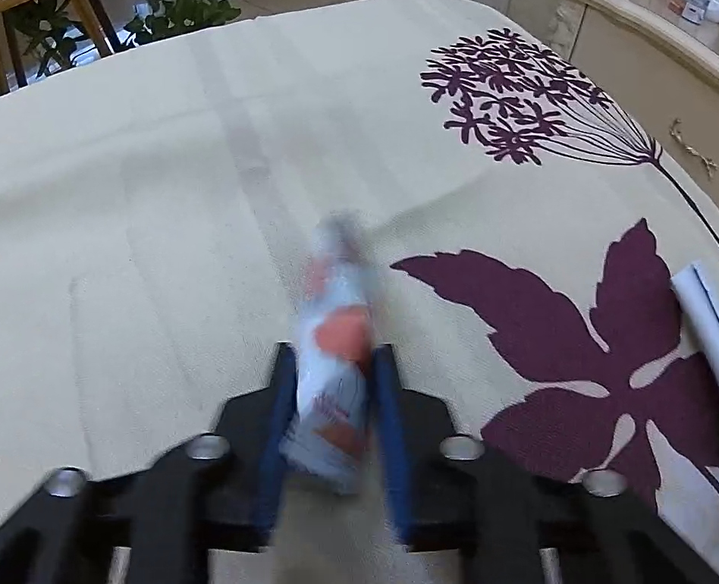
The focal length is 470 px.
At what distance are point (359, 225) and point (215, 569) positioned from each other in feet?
0.374

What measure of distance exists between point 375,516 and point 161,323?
0.082 meters

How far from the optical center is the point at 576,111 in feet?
0.655

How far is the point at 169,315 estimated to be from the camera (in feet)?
0.437

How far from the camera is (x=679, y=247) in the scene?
154 mm

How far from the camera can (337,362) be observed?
0.105 metres

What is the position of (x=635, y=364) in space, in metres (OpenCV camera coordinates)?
(0.088, 0.025, 0.130)

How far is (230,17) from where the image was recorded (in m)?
0.961

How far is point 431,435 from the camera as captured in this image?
0.087 metres

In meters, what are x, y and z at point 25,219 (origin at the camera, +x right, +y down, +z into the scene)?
(-0.131, -0.025, 0.148)

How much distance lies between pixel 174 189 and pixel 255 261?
4.7 centimetres

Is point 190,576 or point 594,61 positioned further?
point 594,61

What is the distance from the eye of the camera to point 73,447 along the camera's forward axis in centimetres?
10.9

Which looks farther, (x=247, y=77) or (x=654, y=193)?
(x=247, y=77)

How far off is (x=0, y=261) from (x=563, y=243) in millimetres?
207

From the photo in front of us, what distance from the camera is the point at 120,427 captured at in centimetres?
11.4

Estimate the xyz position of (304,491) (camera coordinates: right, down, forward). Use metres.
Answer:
(-0.013, 0.051, 0.110)

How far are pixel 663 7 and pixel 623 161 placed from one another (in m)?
0.768

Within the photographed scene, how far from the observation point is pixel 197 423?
0.117 metres

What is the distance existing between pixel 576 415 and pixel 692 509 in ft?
0.174

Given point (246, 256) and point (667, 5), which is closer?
point (246, 256)

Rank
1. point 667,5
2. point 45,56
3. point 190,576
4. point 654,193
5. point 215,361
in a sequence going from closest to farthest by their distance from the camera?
1. point 190,576
2. point 215,361
3. point 654,193
4. point 667,5
5. point 45,56

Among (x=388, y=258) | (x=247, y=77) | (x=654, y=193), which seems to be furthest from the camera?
(x=247, y=77)
